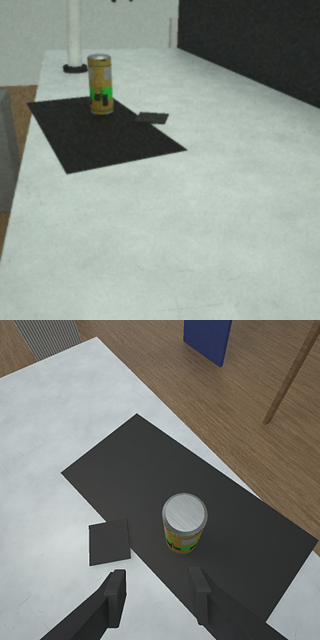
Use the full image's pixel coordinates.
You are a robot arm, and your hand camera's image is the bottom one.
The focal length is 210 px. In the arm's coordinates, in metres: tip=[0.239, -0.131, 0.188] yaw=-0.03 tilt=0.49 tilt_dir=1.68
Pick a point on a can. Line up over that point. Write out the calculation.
Can: at (183, 522)
Going straight down, the gripper lands at: (168, 588)
Gap right in the picture: about 0.024 m
Gap up in the picture: about 0.065 m
Picture right, in the arm's axes = (cos(yaw), sin(yaw)) = (cos(-0.03), sin(-0.03)) = (1.000, -0.030)
Picture up, in the arm's axes = (-sin(yaw), cos(yaw)) = (0.030, 1.000)
Move = gap right * picture right + gap up * picture up = 0.024 * (1.000, -0.030) + 0.065 * (0.030, 1.000) = (0.026, 0.064) m
New position = tip + move = (0.239, -0.131) + (0.026, 0.064) = (0.265, -0.067) m
Length of the move = sqrt(0.026^2 + 0.064^2) = 0.069 m
Lined up before the move (within 0.02 m)? 0.069 >= 0.02, so no
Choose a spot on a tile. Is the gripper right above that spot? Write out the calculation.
Tile: at (108, 542)
Going straight down, the gripper lands at: (168, 588)
Gap right in the picture: about -0.099 m
Gap up in the picture: about 0.075 m
Picture right, in the arm's axes = (cos(yaw), sin(yaw)) = (cos(-0.03), sin(-0.03)) = (1.000, -0.030)
Picture up, in the arm's axes = (-sin(yaw), cos(yaw)) = (0.030, 1.000)
Move = gap right * picture right + gap up * picture up = -0.099 * (1.000, -0.030) + 0.075 * (0.030, 1.000) = (-0.097, 0.078) m
New position = tip + move = (0.239, -0.131) + (-0.097, 0.078) = (0.142, -0.053) m
Length of the move = sqrt((-0.097)^2 + 0.078^2) = 0.124 m
Lined up (within 0.02 m)? 0.124 >= 0.02, so no
